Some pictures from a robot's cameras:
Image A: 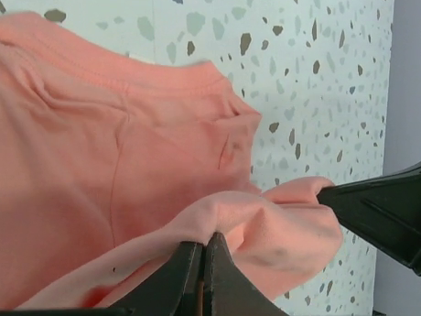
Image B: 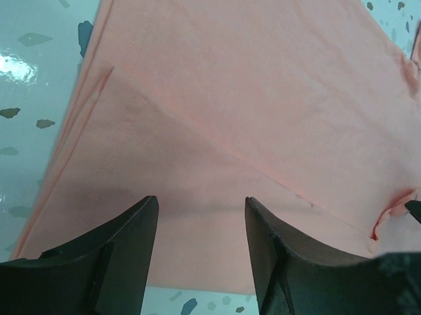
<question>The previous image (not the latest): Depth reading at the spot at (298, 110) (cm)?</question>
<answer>44.4 cm</answer>
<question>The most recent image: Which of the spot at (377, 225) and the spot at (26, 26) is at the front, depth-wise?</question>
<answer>the spot at (26, 26)</answer>
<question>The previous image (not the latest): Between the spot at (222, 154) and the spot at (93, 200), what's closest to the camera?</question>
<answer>the spot at (93, 200)</answer>
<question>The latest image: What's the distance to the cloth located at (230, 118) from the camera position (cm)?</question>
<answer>21.4 cm</answer>
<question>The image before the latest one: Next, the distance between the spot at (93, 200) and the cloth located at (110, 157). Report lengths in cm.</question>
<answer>3.4 cm</answer>
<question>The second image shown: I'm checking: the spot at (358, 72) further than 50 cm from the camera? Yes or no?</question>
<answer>no</answer>
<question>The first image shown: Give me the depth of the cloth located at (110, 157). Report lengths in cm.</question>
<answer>26.8 cm</answer>
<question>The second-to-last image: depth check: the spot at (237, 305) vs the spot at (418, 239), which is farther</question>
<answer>the spot at (418, 239)</answer>
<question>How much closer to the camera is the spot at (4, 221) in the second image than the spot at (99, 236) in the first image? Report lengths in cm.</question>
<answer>11.9 cm</answer>
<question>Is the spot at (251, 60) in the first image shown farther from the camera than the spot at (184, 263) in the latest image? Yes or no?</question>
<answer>yes</answer>
